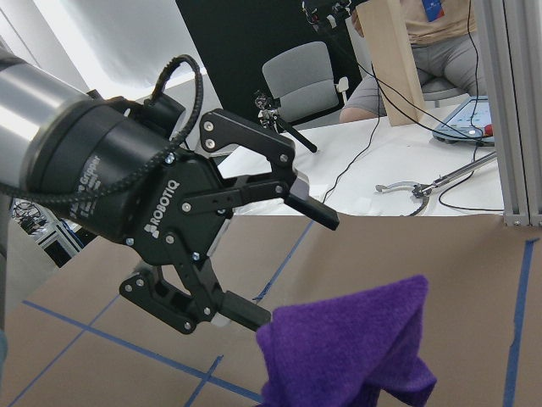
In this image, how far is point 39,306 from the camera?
1.056m

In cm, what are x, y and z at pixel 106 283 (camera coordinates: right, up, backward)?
(-42.6, -20.9, -100.7)

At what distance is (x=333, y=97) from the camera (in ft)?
8.192

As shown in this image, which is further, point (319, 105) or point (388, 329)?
point (319, 105)

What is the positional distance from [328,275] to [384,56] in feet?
2.620

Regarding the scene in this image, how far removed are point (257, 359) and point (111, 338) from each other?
36.6 cm

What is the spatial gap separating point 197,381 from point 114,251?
650 millimetres

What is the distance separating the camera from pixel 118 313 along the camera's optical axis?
866 millimetres

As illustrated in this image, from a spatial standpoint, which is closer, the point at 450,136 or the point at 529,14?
the point at 529,14

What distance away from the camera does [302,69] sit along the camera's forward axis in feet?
8.197

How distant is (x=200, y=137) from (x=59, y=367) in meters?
0.752

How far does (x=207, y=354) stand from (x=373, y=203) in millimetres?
565

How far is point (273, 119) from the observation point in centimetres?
131.7

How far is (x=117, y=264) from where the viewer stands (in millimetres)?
1072

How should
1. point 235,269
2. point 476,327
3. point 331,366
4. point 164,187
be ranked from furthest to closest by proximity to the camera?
point 235,269, point 476,327, point 164,187, point 331,366

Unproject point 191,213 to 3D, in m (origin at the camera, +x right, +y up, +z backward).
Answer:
(-0.054, -0.007, -0.265)

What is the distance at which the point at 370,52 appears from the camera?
1.206 meters

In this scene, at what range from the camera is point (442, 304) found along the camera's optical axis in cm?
54.7

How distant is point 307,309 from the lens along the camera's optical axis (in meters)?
0.145

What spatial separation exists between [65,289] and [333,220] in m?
1.027

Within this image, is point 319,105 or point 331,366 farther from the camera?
point 319,105

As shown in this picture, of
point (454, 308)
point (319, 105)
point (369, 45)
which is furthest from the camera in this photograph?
point (319, 105)

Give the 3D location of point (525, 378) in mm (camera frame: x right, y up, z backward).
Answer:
(278, -193, -427)
